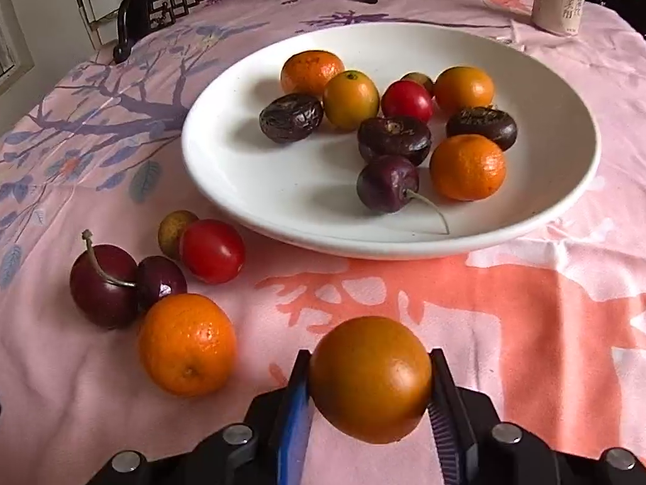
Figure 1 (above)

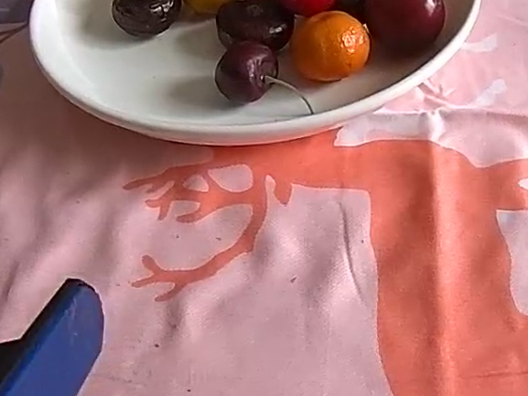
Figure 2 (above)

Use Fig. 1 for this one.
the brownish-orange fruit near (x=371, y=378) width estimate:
35 mm
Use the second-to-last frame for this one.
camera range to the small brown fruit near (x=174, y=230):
174 mm
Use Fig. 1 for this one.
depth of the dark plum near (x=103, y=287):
144 mm
